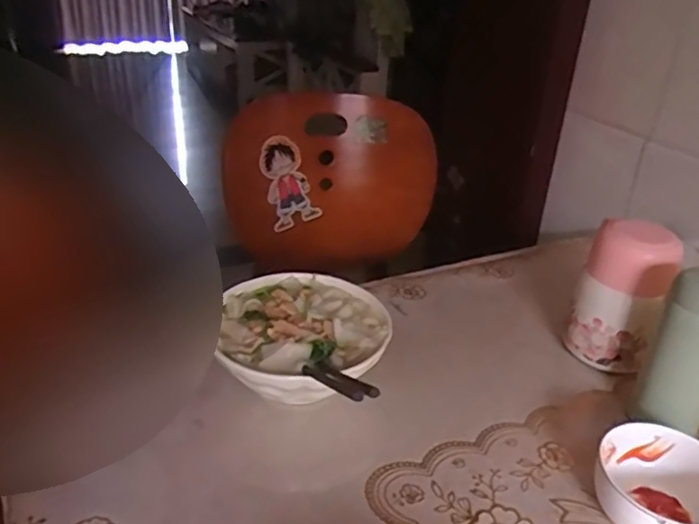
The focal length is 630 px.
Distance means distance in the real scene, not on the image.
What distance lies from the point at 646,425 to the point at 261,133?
0.820 metres

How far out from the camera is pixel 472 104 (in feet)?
4.281

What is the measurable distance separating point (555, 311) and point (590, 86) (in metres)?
0.457

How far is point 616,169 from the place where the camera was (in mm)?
1028

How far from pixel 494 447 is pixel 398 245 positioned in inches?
29.50

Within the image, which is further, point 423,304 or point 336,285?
point 423,304

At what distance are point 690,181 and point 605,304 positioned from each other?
424 mm

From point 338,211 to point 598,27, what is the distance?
0.566 m

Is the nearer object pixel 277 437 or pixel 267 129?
pixel 277 437

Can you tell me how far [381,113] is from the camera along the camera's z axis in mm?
1200

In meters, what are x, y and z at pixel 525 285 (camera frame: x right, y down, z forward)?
(0.240, 0.032, 0.851)

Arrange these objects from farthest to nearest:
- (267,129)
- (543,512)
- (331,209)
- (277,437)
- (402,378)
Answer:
1. (331,209)
2. (267,129)
3. (402,378)
4. (277,437)
5. (543,512)

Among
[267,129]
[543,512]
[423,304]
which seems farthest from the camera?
[267,129]

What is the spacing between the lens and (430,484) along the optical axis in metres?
0.532

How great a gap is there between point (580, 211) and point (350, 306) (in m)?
0.608

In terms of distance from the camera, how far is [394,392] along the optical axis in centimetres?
63.4

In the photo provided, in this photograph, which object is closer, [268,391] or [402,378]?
[268,391]

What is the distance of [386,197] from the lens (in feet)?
4.118

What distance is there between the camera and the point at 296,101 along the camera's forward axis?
44.64 inches

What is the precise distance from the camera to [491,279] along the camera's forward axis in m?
0.861

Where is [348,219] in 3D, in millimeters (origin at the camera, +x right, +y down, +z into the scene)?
(-3, -87, 1262)

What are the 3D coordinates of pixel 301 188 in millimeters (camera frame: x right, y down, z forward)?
(-94, -143, 1218)

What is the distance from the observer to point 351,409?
613 mm
